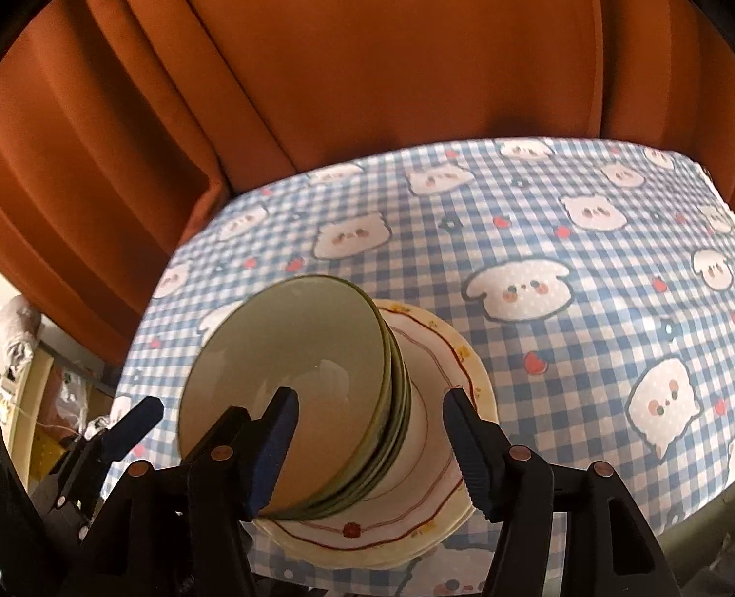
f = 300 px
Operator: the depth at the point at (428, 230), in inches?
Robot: I'd estimate 13.8 inches.
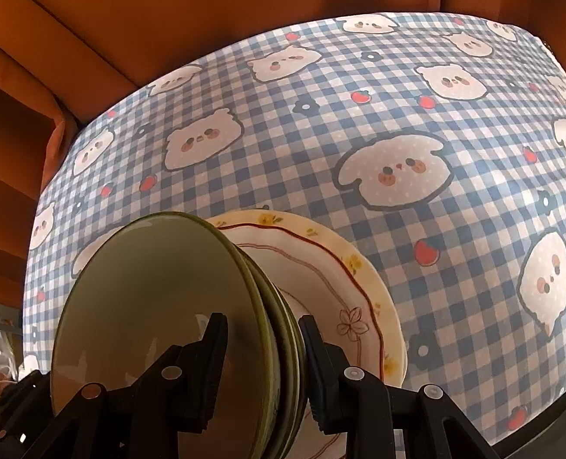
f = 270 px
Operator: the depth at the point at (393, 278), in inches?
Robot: I'd estimate 7.4 inches.
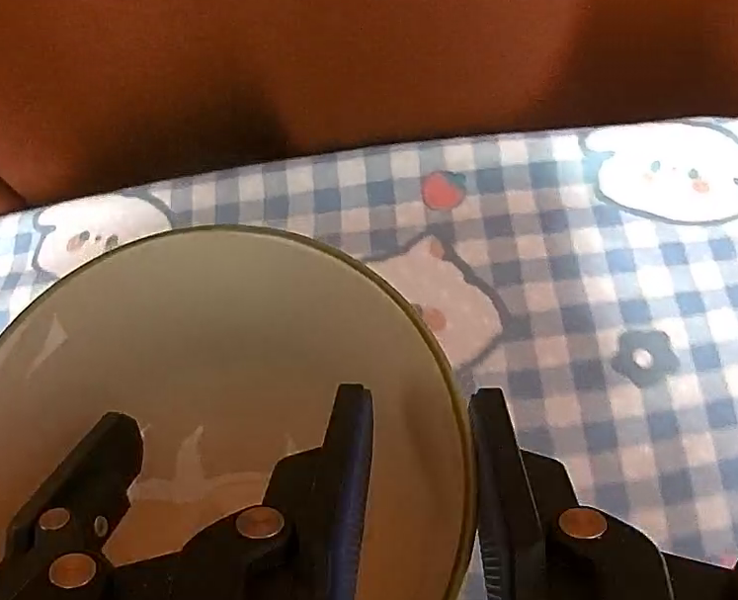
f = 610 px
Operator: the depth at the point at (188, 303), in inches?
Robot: I'd estimate 5.5 inches.
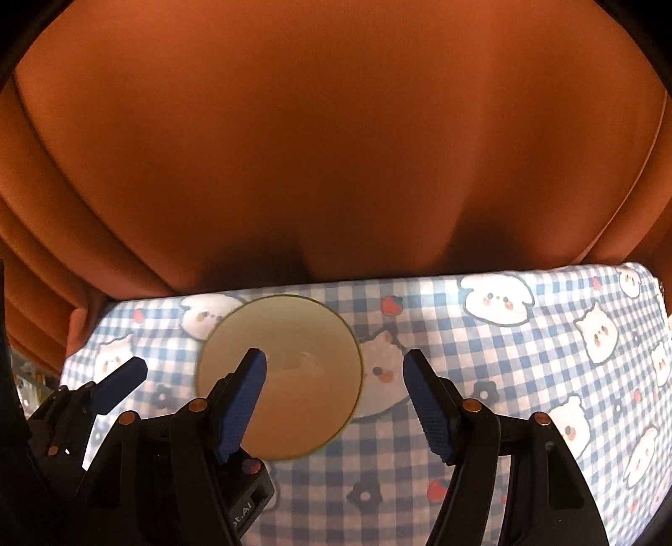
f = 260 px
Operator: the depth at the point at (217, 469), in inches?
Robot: I'd estimate 2.4 inches.
